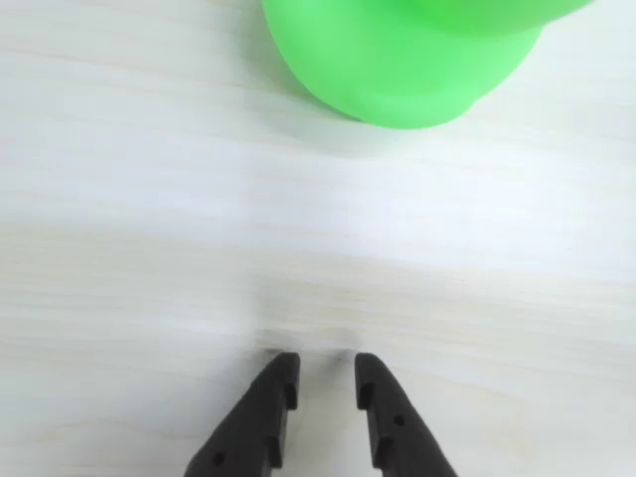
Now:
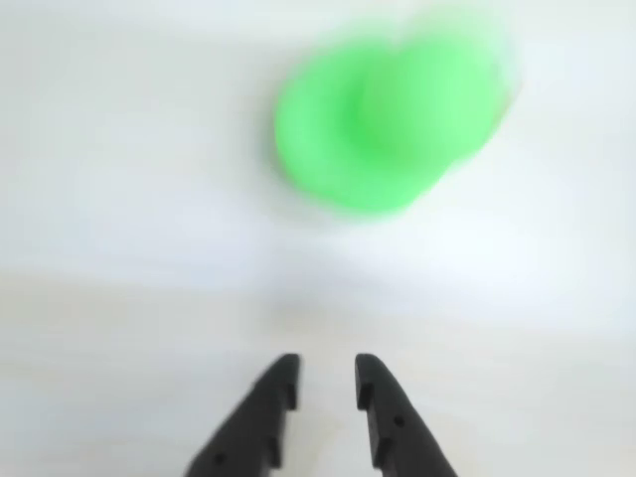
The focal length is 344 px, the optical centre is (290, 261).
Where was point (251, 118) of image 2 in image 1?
out of view
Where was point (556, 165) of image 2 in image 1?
out of view
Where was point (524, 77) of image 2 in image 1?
out of view
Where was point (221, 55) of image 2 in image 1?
out of view
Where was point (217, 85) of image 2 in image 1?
out of view
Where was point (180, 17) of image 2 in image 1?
out of view
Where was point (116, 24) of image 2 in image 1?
out of view
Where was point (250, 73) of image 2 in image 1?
out of view
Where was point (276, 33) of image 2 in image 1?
out of view
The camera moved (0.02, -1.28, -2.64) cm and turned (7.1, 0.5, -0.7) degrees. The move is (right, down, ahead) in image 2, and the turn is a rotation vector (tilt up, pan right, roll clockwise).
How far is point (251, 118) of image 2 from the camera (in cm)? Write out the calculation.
In image 1: out of view, so can't triangulate
Estimated depth ~ 16.2 cm
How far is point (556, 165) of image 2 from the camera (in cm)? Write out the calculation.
In image 1: out of view, so can't triangulate
Estimated depth ~ 16.5 cm
